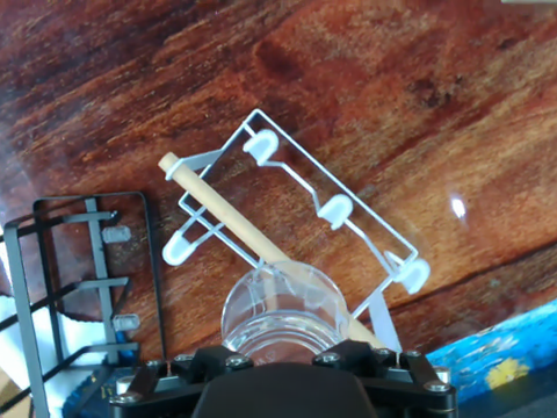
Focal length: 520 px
If I'm looking through this camera, how far away is the spot at pixel (240, 28)?

54.9 cm.

The spot at pixel (12, 197): less than 42 cm from camera?

No.

In this picture, how far from the camera is the spot at pixel (508, 396)?

57.1 cm.

dist the spot at pixel (505, 102) to the spot at pixel (240, 28)?

28.6 cm.

